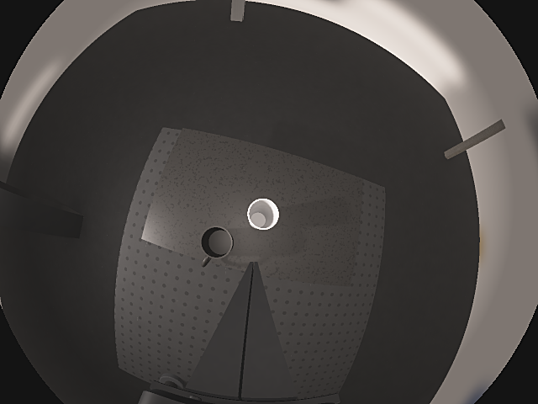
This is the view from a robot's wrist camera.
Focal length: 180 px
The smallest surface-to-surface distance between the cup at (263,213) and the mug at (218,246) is 5.1 centimetres.
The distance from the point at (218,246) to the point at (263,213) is 15.2 centimetres.
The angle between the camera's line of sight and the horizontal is 74 deg.
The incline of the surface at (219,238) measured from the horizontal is 0 deg.
